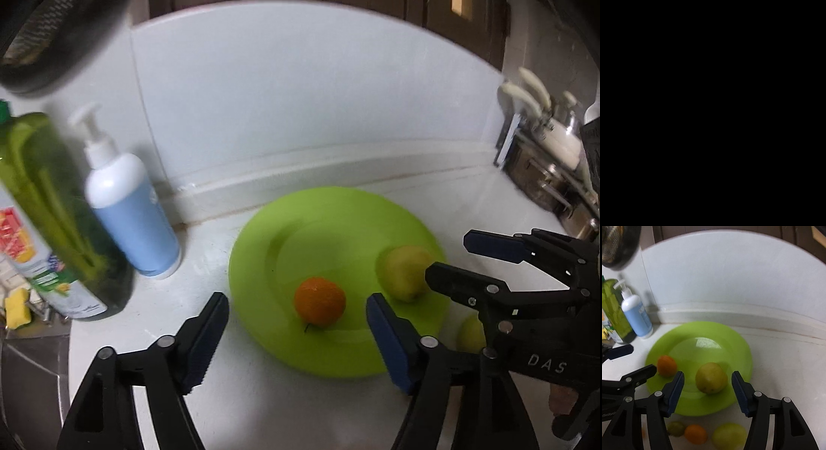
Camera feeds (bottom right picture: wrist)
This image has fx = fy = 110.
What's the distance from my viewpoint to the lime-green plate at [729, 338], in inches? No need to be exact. 9 inches.
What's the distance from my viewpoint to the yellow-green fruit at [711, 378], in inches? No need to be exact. 6 inches.
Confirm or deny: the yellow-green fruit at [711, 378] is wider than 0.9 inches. Yes.
